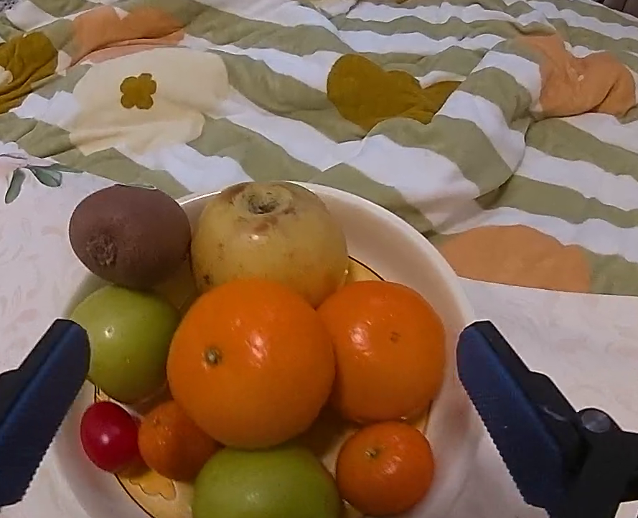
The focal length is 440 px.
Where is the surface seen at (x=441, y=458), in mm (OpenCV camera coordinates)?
(50, 81, 161)

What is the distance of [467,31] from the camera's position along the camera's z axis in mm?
682

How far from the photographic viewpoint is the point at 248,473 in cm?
13.5

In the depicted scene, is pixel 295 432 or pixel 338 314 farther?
pixel 338 314

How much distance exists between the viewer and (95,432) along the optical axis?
16.3 cm

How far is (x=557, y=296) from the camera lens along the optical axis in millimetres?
239

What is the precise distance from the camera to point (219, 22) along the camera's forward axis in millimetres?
714

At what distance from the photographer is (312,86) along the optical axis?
579 mm

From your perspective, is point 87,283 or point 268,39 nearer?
point 87,283

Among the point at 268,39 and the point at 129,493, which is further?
the point at 268,39

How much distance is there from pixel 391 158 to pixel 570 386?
0.319m

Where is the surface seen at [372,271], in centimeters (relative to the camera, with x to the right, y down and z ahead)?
(2.8, 0.7, 22.6)

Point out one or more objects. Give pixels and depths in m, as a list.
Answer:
- little red tomato (110, 435): 0.163 m
- brown kiwi (130, 237): 0.162 m
- big orange (250, 362): 0.132 m
- cream bowl (448, 300): 0.191 m
- green apple (126, 344): 0.165 m
- yellow apple (269, 240): 0.173 m

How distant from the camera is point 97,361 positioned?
6.51 inches

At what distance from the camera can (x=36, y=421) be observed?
75mm

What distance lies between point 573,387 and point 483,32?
68.2 centimetres

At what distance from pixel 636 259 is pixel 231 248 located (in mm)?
428
